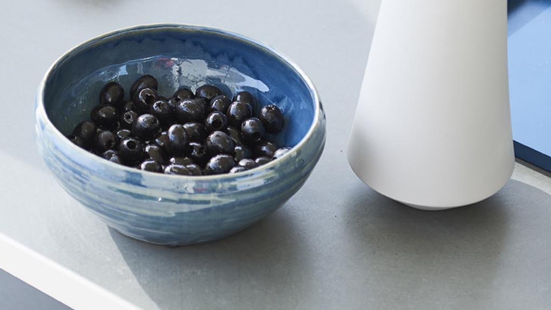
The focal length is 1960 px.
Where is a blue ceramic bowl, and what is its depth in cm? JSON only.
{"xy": [162, 191], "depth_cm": 131.6}
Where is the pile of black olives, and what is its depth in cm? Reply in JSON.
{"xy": [182, 130], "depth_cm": 138.9}
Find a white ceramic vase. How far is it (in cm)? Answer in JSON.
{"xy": [438, 81], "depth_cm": 135.6}
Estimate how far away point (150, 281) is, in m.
1.37
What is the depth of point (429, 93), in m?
1.36
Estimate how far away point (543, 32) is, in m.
1.62
